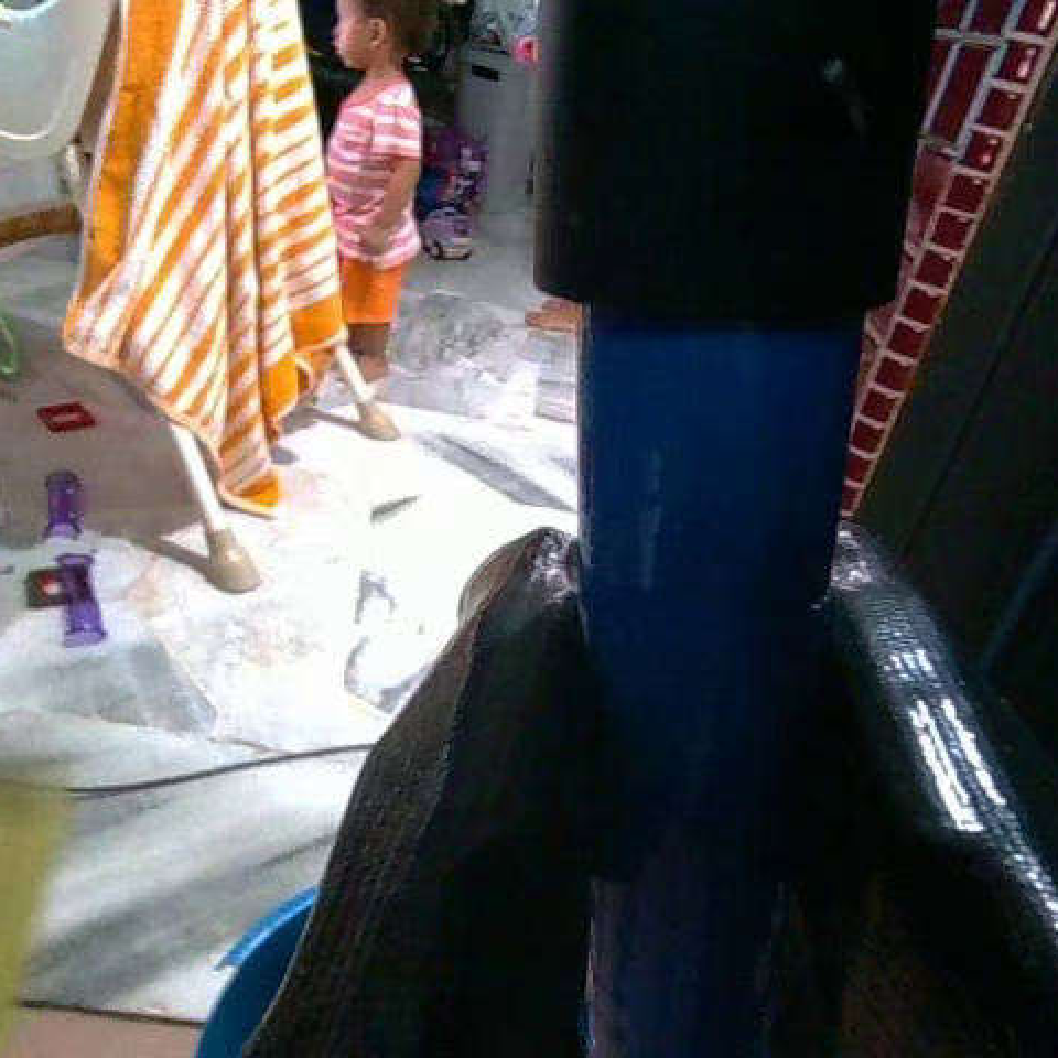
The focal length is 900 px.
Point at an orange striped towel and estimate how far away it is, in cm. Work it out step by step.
Location: (199, 223)
Endpoints: (86, 220), (335, 267)
Size in pixels = √((335 − 86)² + (267 − 220)²) = 253 px
Physical size ≈ 33.5 cm
Depth = focal length × physical size ÷ size in pixels = 900 × 33.5 ÷ 253 = 119.2 cm
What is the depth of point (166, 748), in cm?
102.4
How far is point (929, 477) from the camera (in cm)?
51.5
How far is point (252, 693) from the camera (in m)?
1.11
